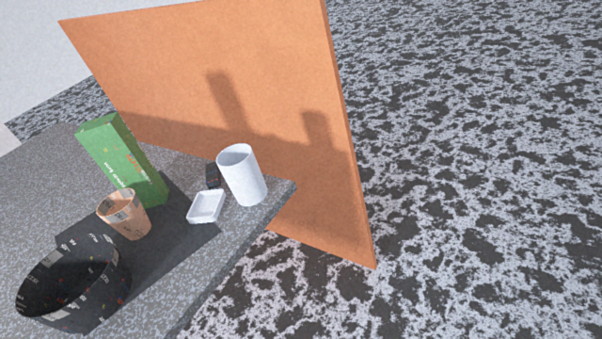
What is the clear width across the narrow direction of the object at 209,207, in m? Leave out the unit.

0.063

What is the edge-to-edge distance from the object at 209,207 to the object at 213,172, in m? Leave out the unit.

0.022

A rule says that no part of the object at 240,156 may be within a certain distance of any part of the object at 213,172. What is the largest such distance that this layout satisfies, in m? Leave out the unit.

0.069

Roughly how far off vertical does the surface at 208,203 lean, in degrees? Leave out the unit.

90

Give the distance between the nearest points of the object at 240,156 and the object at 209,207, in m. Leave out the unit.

0.031

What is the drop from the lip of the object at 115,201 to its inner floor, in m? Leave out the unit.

0.095

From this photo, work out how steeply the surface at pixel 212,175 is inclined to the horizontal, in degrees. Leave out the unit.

3

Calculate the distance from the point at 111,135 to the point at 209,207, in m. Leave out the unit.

0.262

